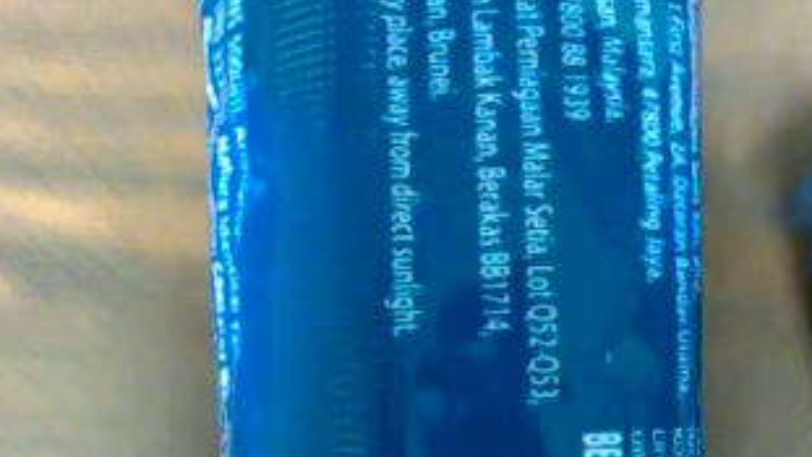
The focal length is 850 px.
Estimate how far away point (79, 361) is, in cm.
12.1
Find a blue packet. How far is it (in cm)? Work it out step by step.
Position in the image: (452, 24)
Edges: (219, 354), (697, 349)
Apparent size = sqrt((697 - 219)**2 + (354 - 349)**2) = 478 px
Real size ~ 3.7 cm
Depth = focal length * real size / apparent size = 850 * 3.7 / 478 = 6.6 cm
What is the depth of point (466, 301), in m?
0.060
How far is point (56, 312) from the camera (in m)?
0.122
